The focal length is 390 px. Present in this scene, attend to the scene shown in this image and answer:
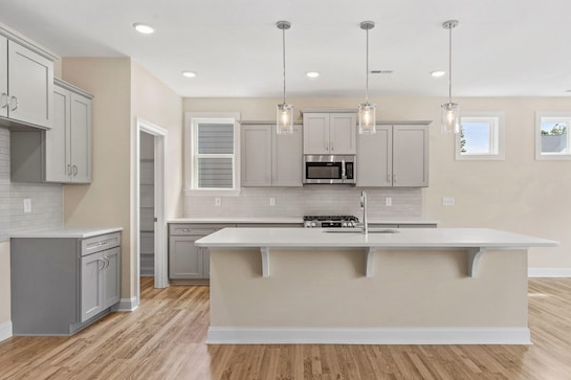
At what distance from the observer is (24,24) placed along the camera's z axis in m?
3.53

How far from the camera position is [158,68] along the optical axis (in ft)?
15.2

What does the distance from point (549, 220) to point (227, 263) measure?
16.4ft

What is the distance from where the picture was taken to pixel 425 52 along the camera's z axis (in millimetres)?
4015

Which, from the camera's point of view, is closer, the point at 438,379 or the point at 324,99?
the point at 438,379

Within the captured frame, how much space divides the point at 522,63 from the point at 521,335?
2947 millimetres

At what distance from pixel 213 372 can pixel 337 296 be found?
1136 millimetres

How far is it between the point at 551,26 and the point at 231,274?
3519 mm

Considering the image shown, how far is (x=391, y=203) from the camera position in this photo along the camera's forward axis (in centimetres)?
572

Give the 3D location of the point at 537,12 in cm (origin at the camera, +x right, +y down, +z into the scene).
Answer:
(204, -144, 310)

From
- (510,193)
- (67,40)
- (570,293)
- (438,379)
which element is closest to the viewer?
(438,379)

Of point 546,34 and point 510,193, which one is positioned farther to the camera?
point 510,193

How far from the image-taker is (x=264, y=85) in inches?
208

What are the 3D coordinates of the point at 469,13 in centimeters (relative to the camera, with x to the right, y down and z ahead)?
(150, -143, 313)

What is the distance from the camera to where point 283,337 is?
3.19 meters

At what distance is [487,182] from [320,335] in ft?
12.9

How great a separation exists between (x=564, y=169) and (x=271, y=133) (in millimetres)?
4366

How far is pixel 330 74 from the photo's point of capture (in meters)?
4.79

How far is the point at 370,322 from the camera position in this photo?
318 centimetres

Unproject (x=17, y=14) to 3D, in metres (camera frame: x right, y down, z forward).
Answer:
(-2.18, -1.43, 3.32)

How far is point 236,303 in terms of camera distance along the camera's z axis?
324 centimetres

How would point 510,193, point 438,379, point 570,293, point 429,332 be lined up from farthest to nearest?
point 510,193 → point 570,293 → point 429,332 → point 438,379
